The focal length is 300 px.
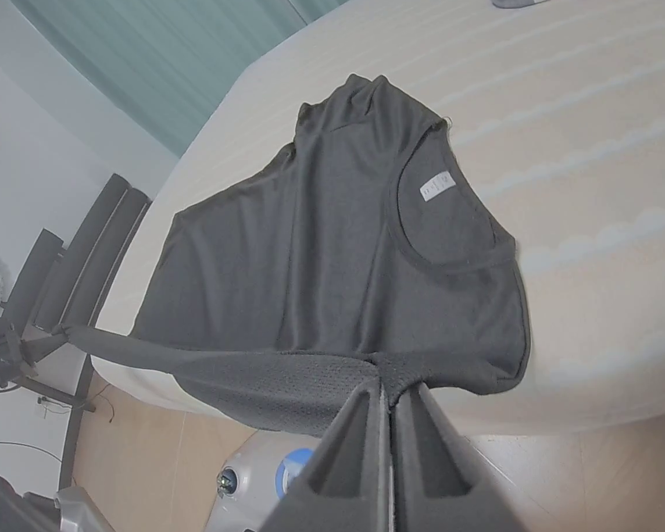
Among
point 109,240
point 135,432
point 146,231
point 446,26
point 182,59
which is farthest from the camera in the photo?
point 109,240

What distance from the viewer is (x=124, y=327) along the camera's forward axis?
0.59 meters

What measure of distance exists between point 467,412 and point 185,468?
113.7 centimetres

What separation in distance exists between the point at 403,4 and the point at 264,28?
48.11 inches

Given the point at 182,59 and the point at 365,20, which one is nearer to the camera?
the point at 365,20

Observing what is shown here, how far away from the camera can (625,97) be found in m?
0.16

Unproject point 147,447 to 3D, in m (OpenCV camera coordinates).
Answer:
(-0.800, 0.777, 1.114)

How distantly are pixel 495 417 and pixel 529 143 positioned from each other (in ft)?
0.73

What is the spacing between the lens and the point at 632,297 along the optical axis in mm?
126

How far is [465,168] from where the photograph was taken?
0.24m

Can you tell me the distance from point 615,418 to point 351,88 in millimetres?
515

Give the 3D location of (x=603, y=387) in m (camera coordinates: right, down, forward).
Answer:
(0.159, 0.081, 0.134)

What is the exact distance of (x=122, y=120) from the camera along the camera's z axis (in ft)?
6.73

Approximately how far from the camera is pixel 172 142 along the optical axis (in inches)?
92.88

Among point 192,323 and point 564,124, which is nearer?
point 564,124

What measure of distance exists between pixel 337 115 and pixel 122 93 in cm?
245.6

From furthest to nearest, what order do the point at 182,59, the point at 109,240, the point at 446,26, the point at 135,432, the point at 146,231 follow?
1. the point at 109,240
2. the point at 182,59
3. the point at 135,432
4. the point at 146,231
5. the point at 446,26

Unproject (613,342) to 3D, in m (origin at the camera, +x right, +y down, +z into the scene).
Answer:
(0.159, 0.051, 0.128)

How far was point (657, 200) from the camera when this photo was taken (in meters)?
0.13

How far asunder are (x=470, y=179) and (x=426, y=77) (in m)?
0.21

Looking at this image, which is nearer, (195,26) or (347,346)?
(347,346)

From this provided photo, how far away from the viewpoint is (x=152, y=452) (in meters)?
1.08

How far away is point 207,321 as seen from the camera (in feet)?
1.25
